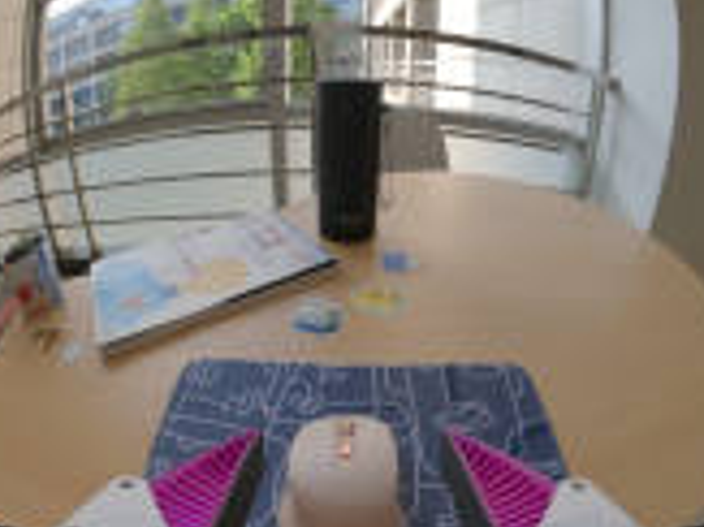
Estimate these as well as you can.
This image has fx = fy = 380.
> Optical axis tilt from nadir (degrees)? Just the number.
60
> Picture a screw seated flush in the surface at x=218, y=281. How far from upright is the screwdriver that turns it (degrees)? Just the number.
2
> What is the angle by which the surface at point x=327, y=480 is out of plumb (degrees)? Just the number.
83
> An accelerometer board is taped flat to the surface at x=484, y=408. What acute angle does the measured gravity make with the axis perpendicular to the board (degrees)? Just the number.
0
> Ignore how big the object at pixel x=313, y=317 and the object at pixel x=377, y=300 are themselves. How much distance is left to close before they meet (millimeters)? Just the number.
24
